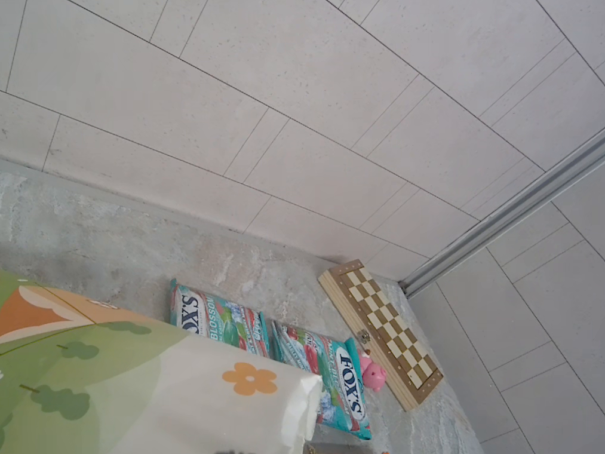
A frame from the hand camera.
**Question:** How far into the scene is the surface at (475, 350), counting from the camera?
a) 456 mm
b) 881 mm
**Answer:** b)

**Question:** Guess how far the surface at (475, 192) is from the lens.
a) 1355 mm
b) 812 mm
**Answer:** b)

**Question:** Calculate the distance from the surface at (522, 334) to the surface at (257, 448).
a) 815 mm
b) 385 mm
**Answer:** a)

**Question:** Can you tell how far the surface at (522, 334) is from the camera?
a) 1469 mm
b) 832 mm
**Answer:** b)

